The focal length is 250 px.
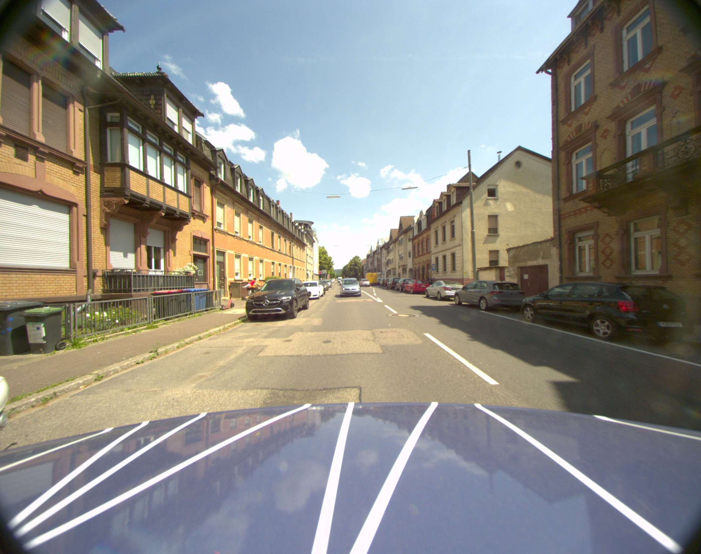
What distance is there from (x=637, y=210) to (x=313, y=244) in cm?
5166

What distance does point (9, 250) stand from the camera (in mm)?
6488

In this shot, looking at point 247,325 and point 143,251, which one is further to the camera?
point 143,251

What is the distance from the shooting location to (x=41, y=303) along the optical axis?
6934 millimetres

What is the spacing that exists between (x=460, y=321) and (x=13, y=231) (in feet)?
45.2

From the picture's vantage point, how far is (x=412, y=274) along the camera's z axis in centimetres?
4404

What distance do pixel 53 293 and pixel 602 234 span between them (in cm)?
1909

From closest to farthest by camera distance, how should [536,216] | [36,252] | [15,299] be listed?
[15,299] → [36,252] → [536,216]

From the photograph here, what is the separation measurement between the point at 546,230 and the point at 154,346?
28.5 meters

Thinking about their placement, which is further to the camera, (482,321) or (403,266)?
(403,266)

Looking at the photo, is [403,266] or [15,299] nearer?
[15,299]

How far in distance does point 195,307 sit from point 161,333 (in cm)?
260

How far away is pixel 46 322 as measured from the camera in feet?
16.5

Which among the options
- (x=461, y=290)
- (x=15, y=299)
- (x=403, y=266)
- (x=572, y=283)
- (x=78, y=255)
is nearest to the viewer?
(x=15, y=299)

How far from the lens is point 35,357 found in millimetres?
4932

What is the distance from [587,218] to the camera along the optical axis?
34.2 ft

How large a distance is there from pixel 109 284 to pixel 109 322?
7.70ft

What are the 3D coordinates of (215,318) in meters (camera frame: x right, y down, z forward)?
(-5.69, 1.62, 10.27)

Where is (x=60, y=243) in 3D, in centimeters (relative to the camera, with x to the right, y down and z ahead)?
(-902, -113, 763)

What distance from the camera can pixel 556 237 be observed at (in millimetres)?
12049

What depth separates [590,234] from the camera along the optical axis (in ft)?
34.5

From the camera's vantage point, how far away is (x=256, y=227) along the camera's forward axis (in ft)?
72.9

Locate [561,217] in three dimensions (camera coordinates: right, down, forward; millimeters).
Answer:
(9919, -2944, 11629)
